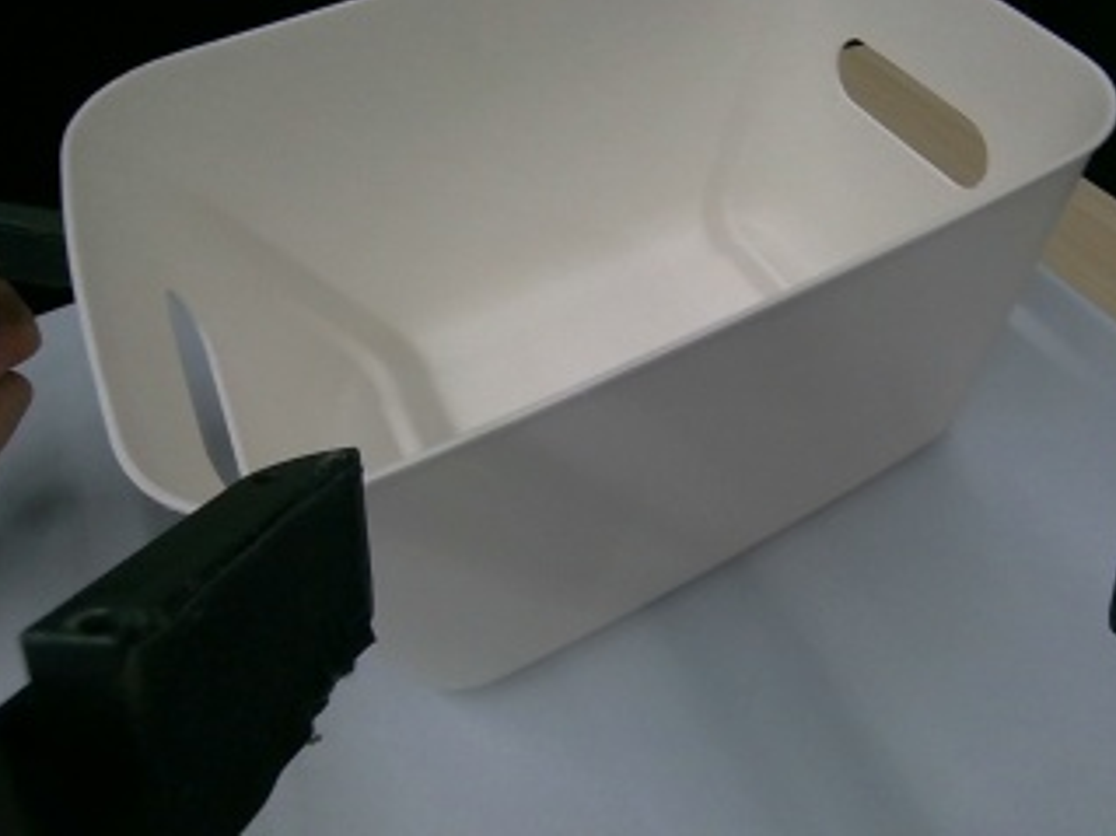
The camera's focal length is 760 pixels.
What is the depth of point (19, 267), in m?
0.21
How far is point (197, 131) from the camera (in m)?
0.24
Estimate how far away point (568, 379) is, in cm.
33.7
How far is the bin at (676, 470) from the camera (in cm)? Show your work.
Actual span ~ 25.0 cm
Edges: (89, 342), (995, 342)
Apparent span = 995 - 89 = 906 px
Distance = focal length * actual span / apparent span = 760 * 25.0 / 906 = 21.0 cm
